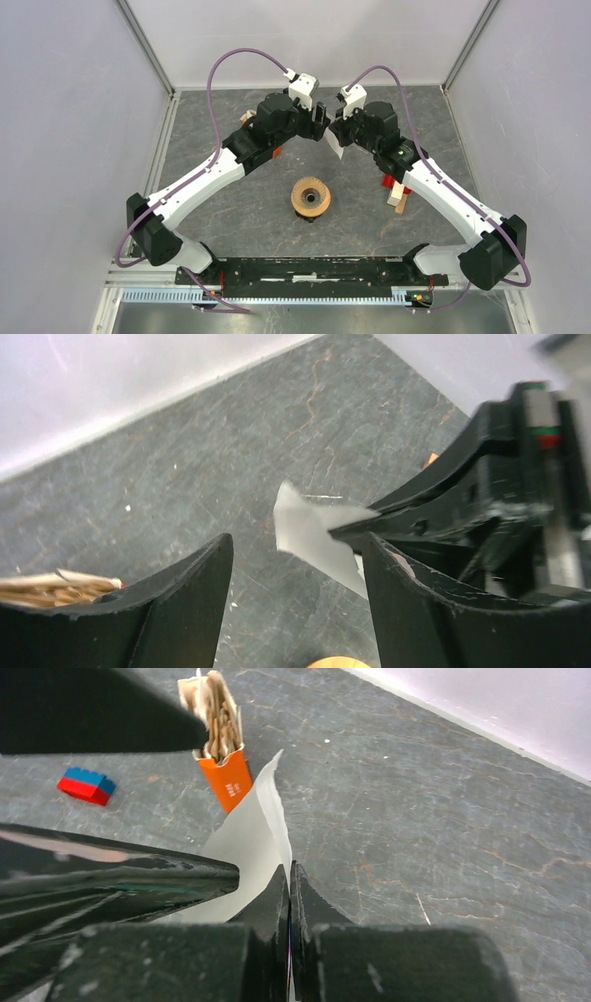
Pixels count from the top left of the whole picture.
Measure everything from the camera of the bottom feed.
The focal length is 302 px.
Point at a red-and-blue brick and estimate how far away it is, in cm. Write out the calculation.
Location: (87, 785)
Edge pixels: (82, 800), (91, 771)
Size in pixels = √((91 − 82)² + (800 − 771)²) = 30 px
Actual size ≈ 4.5 cm
Depth = focal length × actual size ÷ size in pixels = 302 × 4.5 ÷ 30 = 45.3 cm
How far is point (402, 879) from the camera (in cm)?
41.1
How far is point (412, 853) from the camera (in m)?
0.423
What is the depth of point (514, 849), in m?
0.419
